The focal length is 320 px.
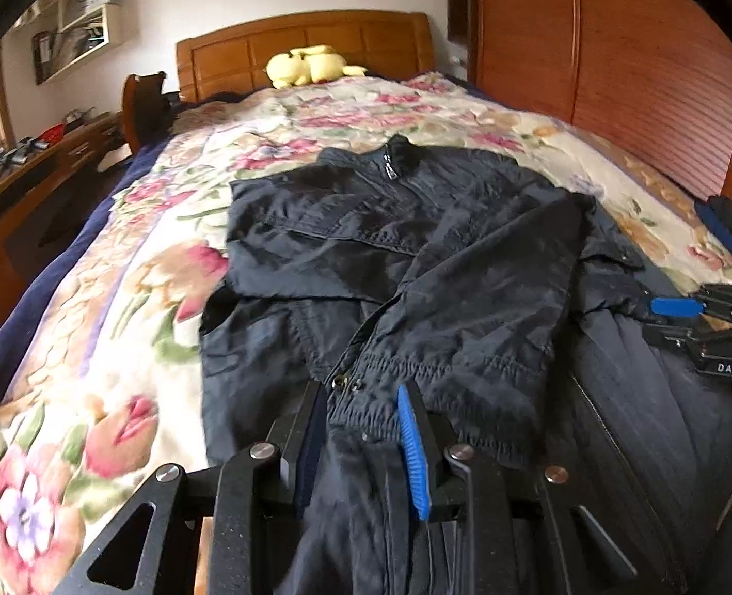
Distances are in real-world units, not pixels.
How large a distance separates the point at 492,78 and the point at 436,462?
1.706 metres

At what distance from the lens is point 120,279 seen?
0.333 m

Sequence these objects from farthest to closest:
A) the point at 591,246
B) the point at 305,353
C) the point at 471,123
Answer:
1. the point at 471,123
2. the point at 591,246
3. the point at 305,353

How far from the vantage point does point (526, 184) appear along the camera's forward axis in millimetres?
426

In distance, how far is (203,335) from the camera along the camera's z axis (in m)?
0.245

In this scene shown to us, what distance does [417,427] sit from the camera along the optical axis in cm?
8.8

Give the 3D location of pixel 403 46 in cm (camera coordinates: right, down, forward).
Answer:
(21.3, -143.1, 139.1)

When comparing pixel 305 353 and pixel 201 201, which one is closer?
pixel 305 353

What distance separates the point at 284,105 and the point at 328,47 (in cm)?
46.5

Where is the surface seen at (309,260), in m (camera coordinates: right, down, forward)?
(-0.049, -0.033, 0.277)

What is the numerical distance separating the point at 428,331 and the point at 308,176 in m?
0.299

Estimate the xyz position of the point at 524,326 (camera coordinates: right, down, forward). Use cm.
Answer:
(10.6, 1.8, 19.5)

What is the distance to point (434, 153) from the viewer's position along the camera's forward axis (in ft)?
1.656

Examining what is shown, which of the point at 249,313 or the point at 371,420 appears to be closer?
the point at 371,420

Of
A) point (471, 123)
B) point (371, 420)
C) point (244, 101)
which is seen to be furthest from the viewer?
point (244, 101)

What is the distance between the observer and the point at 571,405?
159 millimetres

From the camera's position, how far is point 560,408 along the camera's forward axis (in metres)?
0.157

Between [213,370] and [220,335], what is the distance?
0.035m

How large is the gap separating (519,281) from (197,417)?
0.909 ft

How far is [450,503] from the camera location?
0.062 metres

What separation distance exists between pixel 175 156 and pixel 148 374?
821 mm

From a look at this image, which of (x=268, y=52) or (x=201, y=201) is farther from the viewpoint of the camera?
(x=268, y=52)

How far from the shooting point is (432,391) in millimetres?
167
